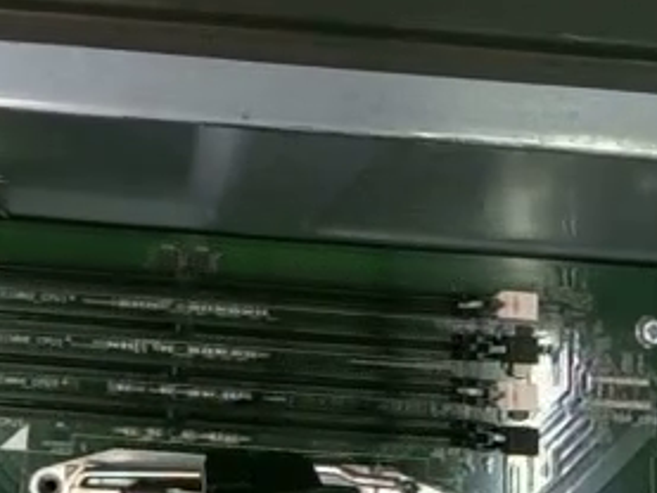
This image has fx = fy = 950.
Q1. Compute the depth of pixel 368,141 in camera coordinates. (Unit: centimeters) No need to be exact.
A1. That's 9 centimeters.

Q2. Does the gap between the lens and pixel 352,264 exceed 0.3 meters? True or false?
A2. false

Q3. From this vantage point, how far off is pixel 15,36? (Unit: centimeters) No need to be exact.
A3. It's about 9 centimeters away.

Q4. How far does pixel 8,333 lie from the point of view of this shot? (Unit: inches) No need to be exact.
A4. It's roughly 9 inches from the lens.

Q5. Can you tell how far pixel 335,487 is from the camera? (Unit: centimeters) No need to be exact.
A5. I'd say 23 centimeters.

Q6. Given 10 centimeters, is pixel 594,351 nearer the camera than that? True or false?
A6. false

